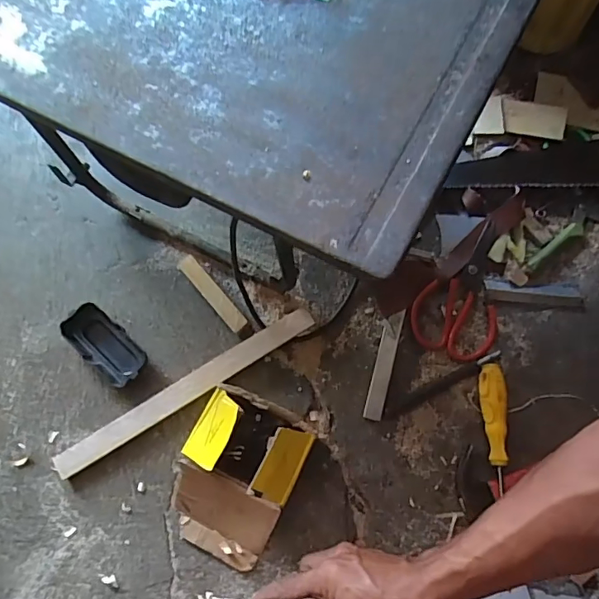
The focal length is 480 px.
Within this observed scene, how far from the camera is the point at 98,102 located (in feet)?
1.267

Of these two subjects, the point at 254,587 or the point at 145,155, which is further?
the point at 254,587

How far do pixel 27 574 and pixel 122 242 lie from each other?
385mm

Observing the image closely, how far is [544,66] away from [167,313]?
1.979 feet

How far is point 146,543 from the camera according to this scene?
1.690 feet

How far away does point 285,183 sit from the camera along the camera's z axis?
14.08 inches

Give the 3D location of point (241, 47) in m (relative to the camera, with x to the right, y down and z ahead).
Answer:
(-0.047, -0.205, 0.396)

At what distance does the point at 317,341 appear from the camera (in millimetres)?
563

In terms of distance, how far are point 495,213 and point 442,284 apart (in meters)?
0.113

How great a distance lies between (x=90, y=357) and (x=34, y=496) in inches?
6.39

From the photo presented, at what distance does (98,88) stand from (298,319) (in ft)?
0.980

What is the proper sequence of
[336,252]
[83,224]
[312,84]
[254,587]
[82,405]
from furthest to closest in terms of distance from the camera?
[83,224]
[82,405]
[254,587]
[312,84]
[336,252]

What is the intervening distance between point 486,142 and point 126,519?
0.620 meters

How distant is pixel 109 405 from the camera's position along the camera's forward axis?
557 millimetres

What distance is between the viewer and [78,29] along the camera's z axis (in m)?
0.411

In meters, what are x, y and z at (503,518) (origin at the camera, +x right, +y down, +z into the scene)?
(0.160, 0.172, 0.371)

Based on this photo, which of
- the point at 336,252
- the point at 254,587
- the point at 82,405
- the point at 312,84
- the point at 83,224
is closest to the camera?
the point at 336,252

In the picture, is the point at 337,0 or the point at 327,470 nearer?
the point at 337,0

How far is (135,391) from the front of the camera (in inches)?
21.71

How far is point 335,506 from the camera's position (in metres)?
0.519

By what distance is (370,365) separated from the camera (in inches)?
21.71

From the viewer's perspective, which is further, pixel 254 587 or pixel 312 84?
pixel 254 587

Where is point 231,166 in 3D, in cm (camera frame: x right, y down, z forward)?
(-5.1, -9.9, 36.2)
